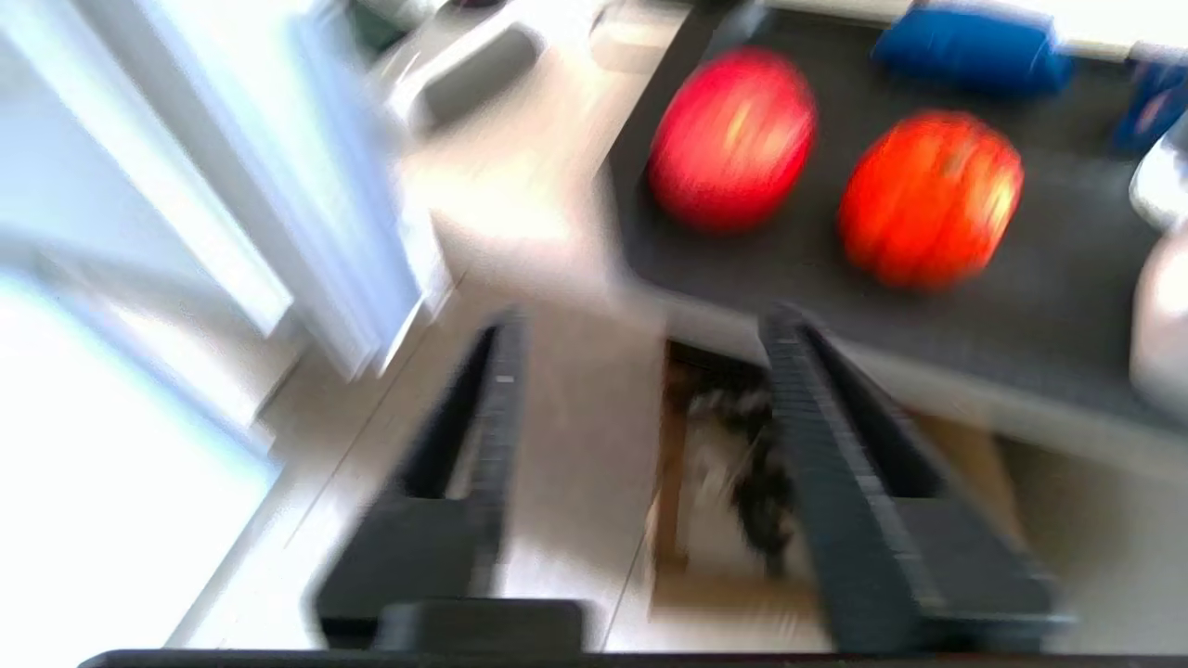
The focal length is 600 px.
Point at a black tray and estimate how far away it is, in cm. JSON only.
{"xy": [1028, 327], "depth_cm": 30.9}
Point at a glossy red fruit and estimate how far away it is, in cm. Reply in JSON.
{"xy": [736, 131], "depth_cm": 30.7}
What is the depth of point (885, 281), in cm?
32.5
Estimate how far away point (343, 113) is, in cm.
28.3
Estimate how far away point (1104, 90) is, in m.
0.400
